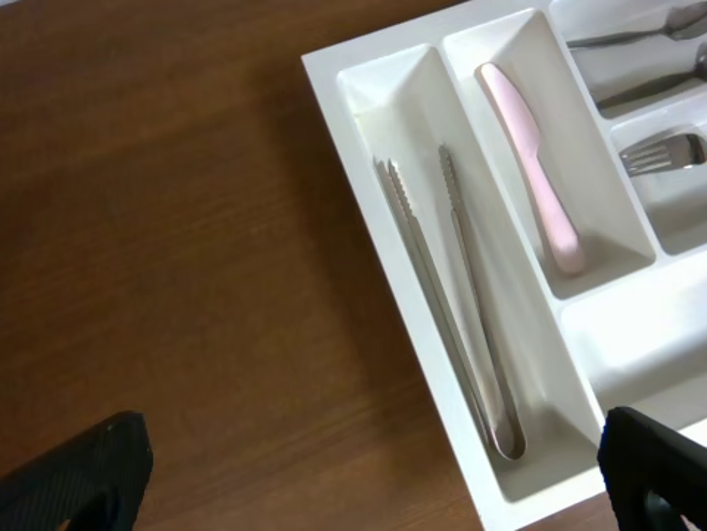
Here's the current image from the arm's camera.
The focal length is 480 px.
The point at (24, 481) is at a depth of 7 cm.
The depth at the point at (581, 90) is 32 cm.
The Euclidean distance from the point at (24, 481) to the point at (581, 90) measures 36 cm.
The 3D distance between the point at (536, 204) and the point at (354, 71) comes to 17 cm.
From where the picture was taken, the point at (43, 270) is about 36 cm away.
The point at (354, 71) is at a depth of 33 cm.
Taking depth into account, the point at (43, 270) and the point at (358, 136) are 25 cm apart.
